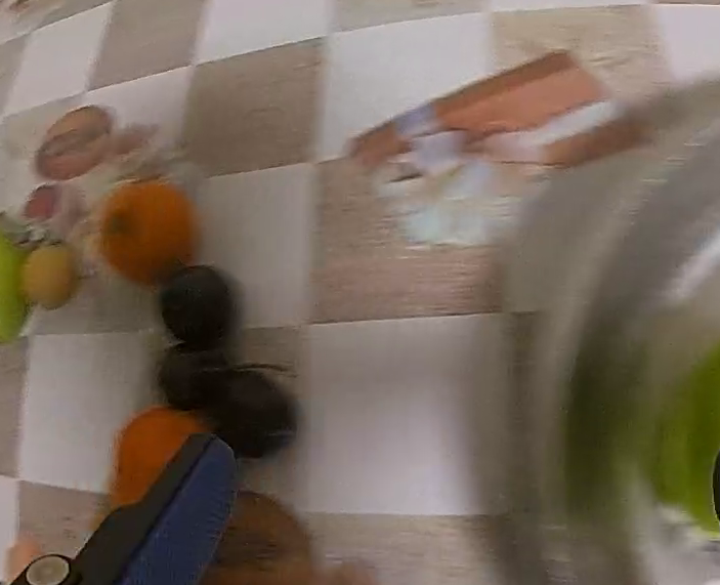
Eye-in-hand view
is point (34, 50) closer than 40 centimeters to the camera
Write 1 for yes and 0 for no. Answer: 1
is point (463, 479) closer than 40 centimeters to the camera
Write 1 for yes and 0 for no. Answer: 1
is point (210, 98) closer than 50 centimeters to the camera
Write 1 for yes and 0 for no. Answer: 1
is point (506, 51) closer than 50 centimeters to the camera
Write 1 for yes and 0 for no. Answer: 1
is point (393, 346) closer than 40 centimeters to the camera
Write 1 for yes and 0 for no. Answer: 1
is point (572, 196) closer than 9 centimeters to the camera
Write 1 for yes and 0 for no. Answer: 0
